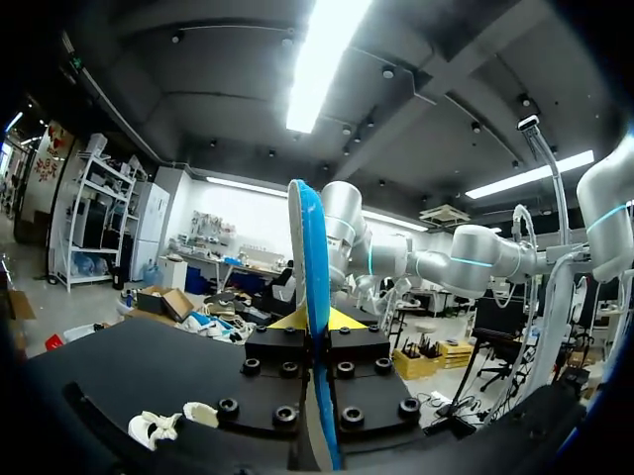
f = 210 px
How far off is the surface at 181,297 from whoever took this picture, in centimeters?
132.3 cm.
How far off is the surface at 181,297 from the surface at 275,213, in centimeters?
The distance is about 371.1 cm.
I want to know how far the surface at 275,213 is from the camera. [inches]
The camera is 193.3 in from the surface at 275,213.
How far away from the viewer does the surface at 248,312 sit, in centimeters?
Approximately 139.9 cm.
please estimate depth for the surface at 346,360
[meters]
Roughly 0.072 m from the viewpoint.
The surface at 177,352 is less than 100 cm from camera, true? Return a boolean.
True
